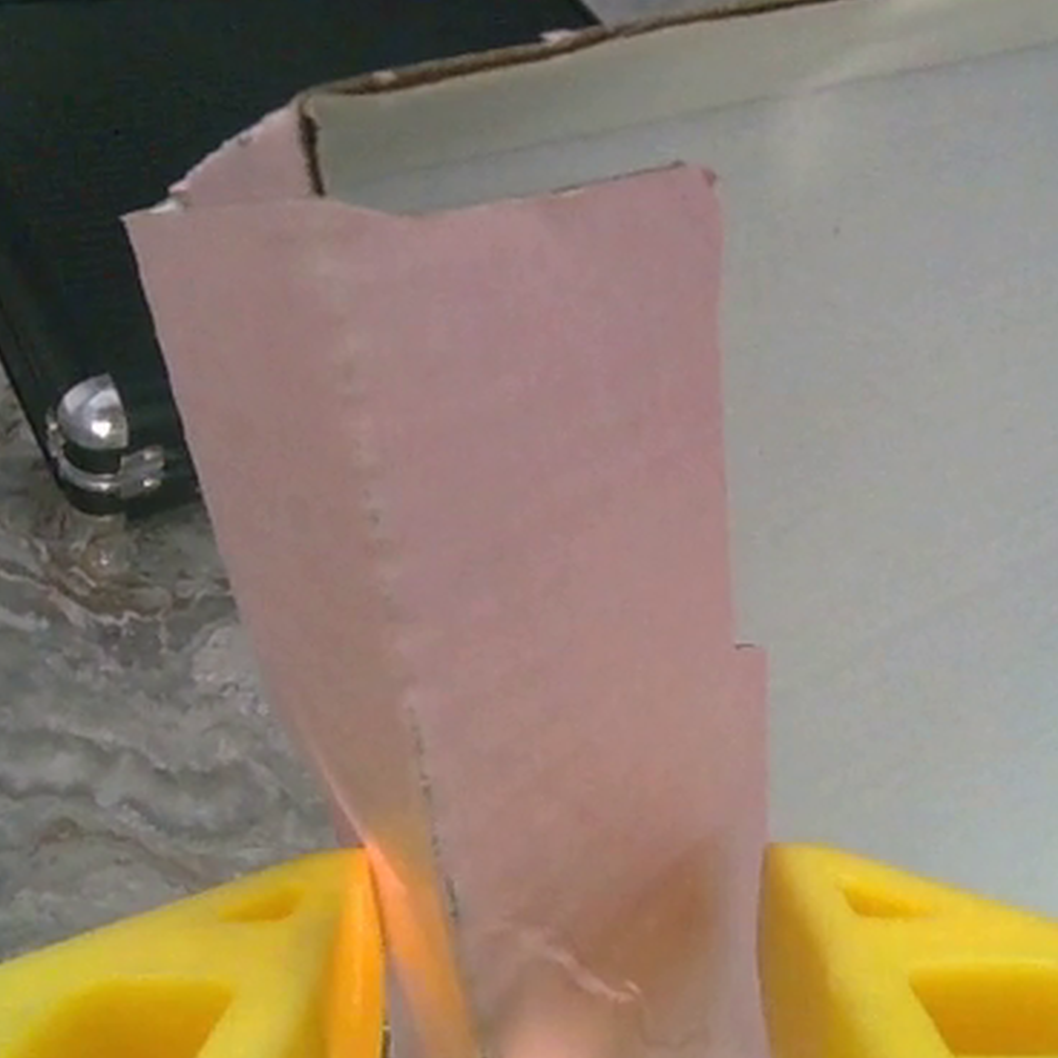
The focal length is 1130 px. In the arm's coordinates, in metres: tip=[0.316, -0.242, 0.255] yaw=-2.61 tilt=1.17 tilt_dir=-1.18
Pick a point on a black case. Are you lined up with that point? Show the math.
Black case: pixel (53, 110)
Going straight down, the gripper lands at: (570, 912)
Offset right in the image ≈ -0.132 m
Offset up in the image ≈ 0.308 m
Image right, in the arm's axes = (cos(yaw), sin(yaw)) = (cos(-2.61), sin(-2.61)) = (-0.862, -0.507)
Image up, in the arm's axes = (-sin(yaw), cos(yaw)) = (0.507, -0.862)
Move = offset right * image right + offset up * image up = -0.132 * (-0.862, -0.507) + 0.308 * (0.507, -0.862) = (0.270, -0.199) m
New position = tip + move = (0.316, -0.242) + (0.270, -0.199) = (0.586, -0.441) m
Length of the move = sqrt(0.270^2 + (-0.199)^2) = 0.335 m
Lined up (within 0.02 m)? 0.335 >= 0.02, so no
